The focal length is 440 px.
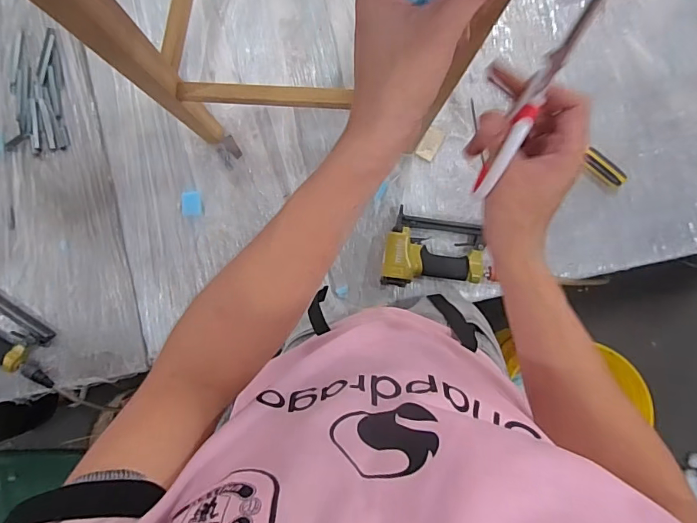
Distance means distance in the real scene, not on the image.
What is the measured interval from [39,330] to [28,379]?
0.302 feet

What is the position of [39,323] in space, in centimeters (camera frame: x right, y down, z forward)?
(-58.9, 11.7, 79.7)

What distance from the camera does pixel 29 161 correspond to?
0.795 metres

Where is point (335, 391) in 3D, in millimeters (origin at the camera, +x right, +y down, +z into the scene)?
(-12, 99, 350)

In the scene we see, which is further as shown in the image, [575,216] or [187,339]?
[575,216]

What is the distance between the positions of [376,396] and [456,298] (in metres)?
0.492

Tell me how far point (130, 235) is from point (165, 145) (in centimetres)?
18.5

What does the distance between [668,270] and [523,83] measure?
1321 millimetres

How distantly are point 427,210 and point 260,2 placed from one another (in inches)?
19.97

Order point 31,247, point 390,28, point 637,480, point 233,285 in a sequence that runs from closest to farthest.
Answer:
point 390,28 < point 233,285 < point 637,480 < point 31,247

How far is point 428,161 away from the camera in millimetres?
807

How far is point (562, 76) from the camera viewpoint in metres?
0.815

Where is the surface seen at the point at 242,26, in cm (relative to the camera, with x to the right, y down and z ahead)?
(-20.6, -45.2, 80.3)

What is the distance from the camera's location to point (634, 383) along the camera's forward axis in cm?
106.6

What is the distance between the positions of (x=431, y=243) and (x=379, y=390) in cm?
49.4

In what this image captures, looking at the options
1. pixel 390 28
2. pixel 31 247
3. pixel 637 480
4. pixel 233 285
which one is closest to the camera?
pixel 390 28

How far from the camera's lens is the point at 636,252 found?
2.688 ft

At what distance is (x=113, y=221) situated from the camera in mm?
807

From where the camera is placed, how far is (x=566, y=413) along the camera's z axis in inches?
15.14

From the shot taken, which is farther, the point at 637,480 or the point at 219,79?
the point at 219,79

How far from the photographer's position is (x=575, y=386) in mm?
375

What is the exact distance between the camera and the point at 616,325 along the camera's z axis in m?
1.456

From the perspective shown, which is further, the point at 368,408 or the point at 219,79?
the point at 219,79
